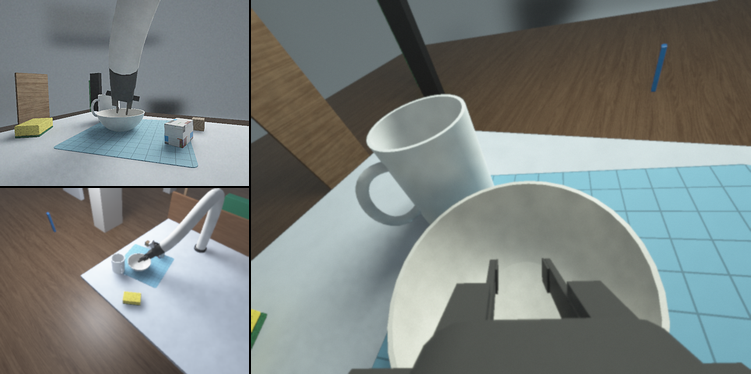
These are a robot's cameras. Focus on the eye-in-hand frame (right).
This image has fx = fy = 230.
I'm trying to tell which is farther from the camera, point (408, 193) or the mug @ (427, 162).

point (408, 193)

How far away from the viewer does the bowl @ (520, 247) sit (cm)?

about 20.5 centimeters

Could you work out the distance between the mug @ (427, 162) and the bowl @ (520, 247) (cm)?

about 10.8 centimeters

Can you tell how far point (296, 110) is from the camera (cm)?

about 155.5 centimeters

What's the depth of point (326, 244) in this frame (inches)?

about 10.8 inches

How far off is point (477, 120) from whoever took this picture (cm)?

about 219.2 centimeters

